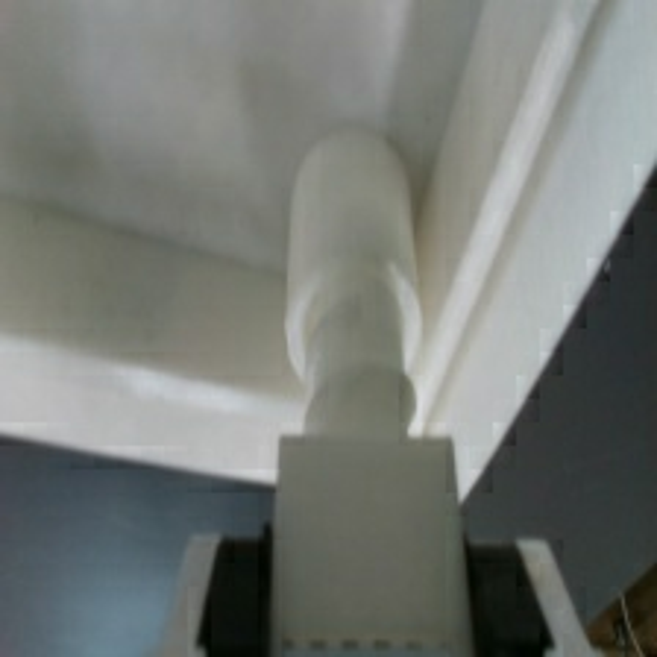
Input: Tell me the distance from the viewpoint to the spot at pixel <473, 467>. (Unit: cm)
Output: 13.7 cm
Input: For this photo, is the spot at pixel <212, 236> or the spot at pixel <71, 473> closer to the camera?
Output: the spot at pixel <212, 236>
Input: Give me the range from the camera to the spot at pixel <637, 435>. (Unit: cm)
Output: 18.8 cm
Input: please estimate depth for the spot at pixel <39, 51>
(Unit: cm)
Output: 10.6 cm
Input: Depth estimate for the spot at pixel <371, 239>, please. (Unit: cm)
Output: 10.1 cm
Input: From where this photo was taken, how far away is the spot at pixel <456, 321> in cm?
Output: 10.8 cm
